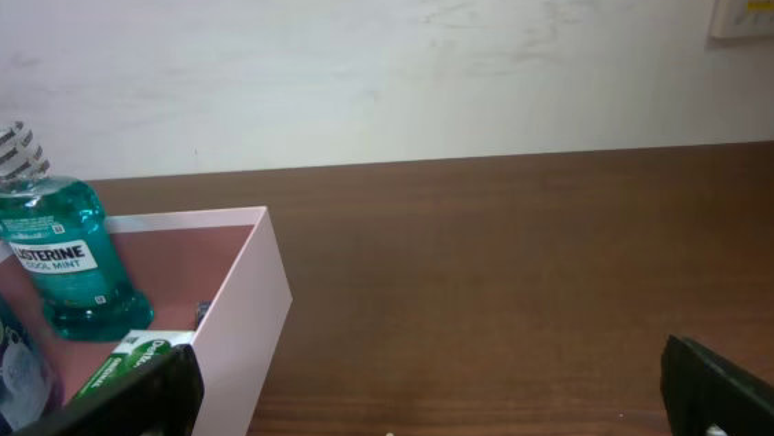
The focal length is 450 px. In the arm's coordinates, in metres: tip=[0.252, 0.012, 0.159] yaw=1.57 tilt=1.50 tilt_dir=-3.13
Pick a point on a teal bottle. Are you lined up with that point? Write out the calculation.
Teal bottle: at (54, 256)
Going straight down, the gripper lands: below the image
Gap right in the image ≈ -0.261 m
Gap up in the image ≈ 0.185 m
Image right, in the arm's axes = (cos(yaw), sin(yaw)) = (cos(1.57), sin(1.57)) = (0.001, 1.000)
Image up, in the arm's axes = (-sin(yaw), cos(yaw)) = (-1.000, 0.001)
Move = gap right × image right + gap up × image up = -0.261 × (0.001, 1.000) + 0.185 × (-1.000, 0.001) = (-0.185, -0.261) m
New position = tip + move = (0.252, 0.012) + (-0.185, -0.261) = (0.067, -0.249) m
Length of the move = √((-0.185)² + (-0.261)²) = 0.320 m
Lined up (within 0.02 m)? 0.320 ≥ 0.02, so no
